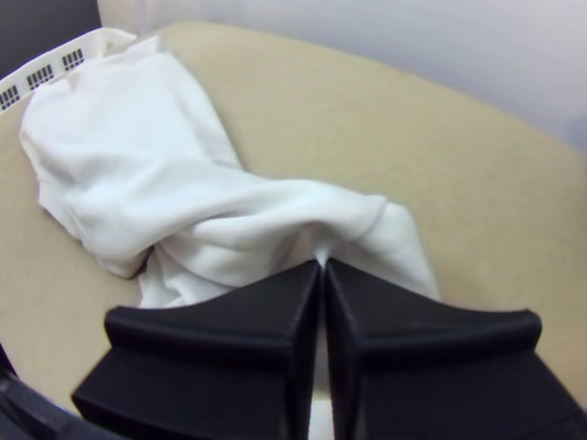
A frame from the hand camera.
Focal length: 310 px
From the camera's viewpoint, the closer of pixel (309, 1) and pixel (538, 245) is pixel (538, 245).
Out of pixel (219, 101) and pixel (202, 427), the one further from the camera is pixel (219, 101).
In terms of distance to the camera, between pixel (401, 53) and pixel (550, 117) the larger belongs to pixel (401, 53).
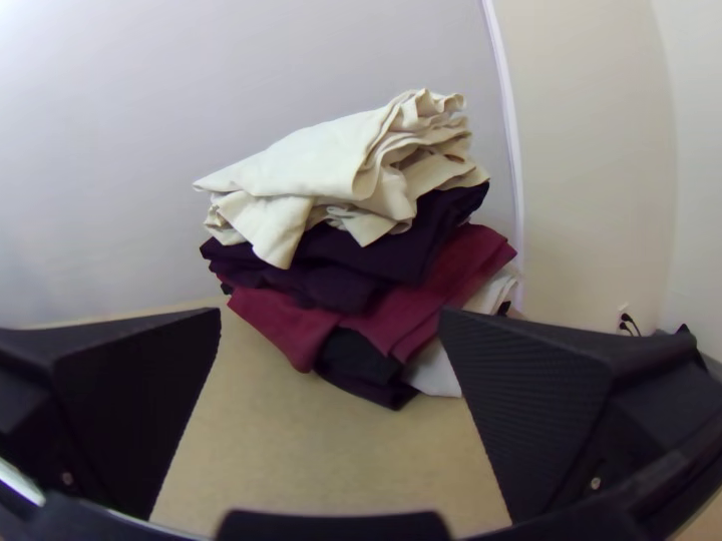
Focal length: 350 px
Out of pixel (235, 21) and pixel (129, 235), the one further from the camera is pixel (129, 235).
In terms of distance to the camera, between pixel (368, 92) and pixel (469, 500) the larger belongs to pixel (368, 92).
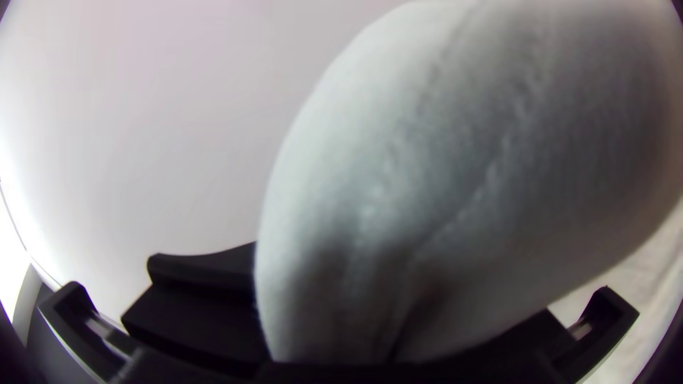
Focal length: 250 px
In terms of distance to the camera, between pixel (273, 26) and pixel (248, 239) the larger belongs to pixel (248, 239).
